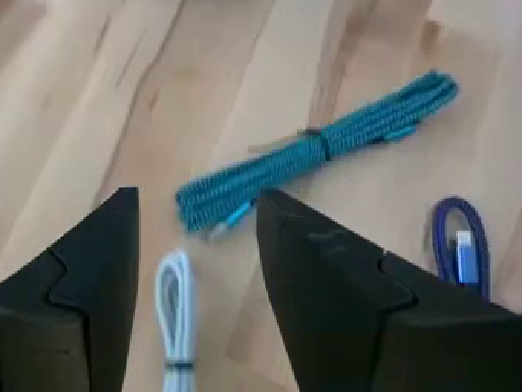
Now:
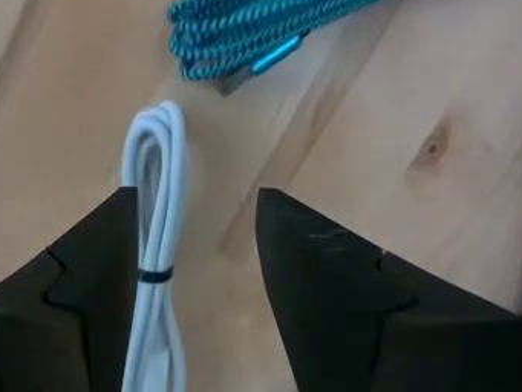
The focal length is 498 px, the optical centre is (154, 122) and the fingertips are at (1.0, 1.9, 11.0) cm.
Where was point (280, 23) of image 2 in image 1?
[240, 192]
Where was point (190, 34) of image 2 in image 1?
[190, 204]
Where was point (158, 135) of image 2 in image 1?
[175, 269]
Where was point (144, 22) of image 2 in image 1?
[162, 210]
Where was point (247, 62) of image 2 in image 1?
[223, 218]
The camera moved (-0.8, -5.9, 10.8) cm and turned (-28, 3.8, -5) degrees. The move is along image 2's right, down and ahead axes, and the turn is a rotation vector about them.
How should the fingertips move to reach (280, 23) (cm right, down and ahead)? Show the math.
In image 1: (240, 192)
Lens distortion: small
Without the rotation = (240, 192) rotated by (28, -3.8, 5) degrees = (214, -52)
Parallax in y = -52 − 23 = -75 px
Pixels from centre = -52 − 122 = -174 px
Depth = (focal length × move down − pixels from centre × move ahead) ÷ parallax = (498 × (-5.9) − (-174) × 10.8) ÷ (-75) = (-2938.2 − (-1879.2)) ÷ (-75) = -1059 ÷ (-75) = 14.1 cm
Right of the camera = (x − centre x) × depth ÷ focal length = (280 − 154) × 14.1 ÷ 498 = 3.6 cm
Down from the camera = (y − centre y) × depth ÷ focal length = (23 − 122) × 14.1 ÷ 498 = -2.8 cm
From the fingertips = (right, down, depth) − fingertips = (3.6, -2.8, 14.1) − (1.0, 1.9, 11.0) = (2.6, -4.7, 3.1) cm
Is that point where the fingertips would close? no
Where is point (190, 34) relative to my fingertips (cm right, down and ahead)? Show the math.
In image 1: (190, 204)
Lens distortion: small
Without the rotation = (190, 204) rotated by (28, -3.8, 5) degrees = (161, -44)
Parallax in y = -44 − 34 = -78 px
Pixels from centre = -44 − 122 = -166 px
Depth = (focal length × move down − pixels from centre × move ahead) ÷ parallax = (498 × (-5.9) − (-166) × 10.8) ÷ (-78) = (-2938.2 − (-1792.8)) ÷ (-78) = -1145.4 ÷ (-78) = 14.7 cm
Right of the camera = (x − centre x) × depth ÷ focal length = (190 − 154) × 14.7 ÷ 498 = 1.1 cm
Down from the camera = (y − centre y) × depth ÷ focal length = (34 − 122) × 14.7 ÷ 498 = -2.6 cm
From the fingertips = (right, down, depth) − fingertips = (1.1, -2.6, 14.7) − (1.0, 1.9, 11.0) = (0.1, -4.5, 3.7) cm
Is that point where the fingertips would close? no
